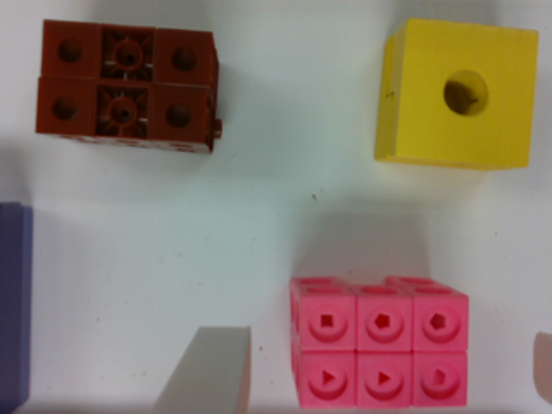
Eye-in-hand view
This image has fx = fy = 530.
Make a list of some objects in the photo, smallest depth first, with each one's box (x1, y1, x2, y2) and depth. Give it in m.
pink cube block: [352, 285, 412, 352]; 0.186 m
pink cube block: [292, 281, 355, 352]; 0.186 m
pink cube block: [297, 352, 355, 409]; 0.186 m
pink cube block: [357, 354, 412, 409]; 0.188 m
pink cube block: [404, 286, 469, 352]; 0.190 m
pink cube block: [412, 352, 467, 407]; 0.191 m
blue plastic object: [0, 204, 33, 414]; 0.201 m
pink cube block: [385, 276, 443, 288]; 0.213 m
pink cube block: [290, 276, 345, 329]; 0.215 m
yellow block with hole: [376, 19, 538, 169]; 0.218 m

